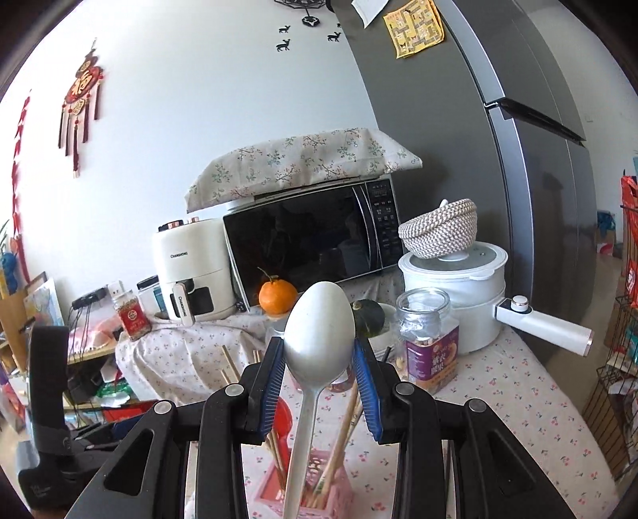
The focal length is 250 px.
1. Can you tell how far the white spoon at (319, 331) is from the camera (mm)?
Its depth is about 112 mm.
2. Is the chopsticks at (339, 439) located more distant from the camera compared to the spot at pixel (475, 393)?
No
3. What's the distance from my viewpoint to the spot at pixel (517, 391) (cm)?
I'd estimate 27.7 cm.
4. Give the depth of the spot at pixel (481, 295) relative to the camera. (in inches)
I'd estimate 14.0 in.
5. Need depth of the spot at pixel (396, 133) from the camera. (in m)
0.746 m.
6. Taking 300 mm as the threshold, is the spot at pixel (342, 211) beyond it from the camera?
Yes
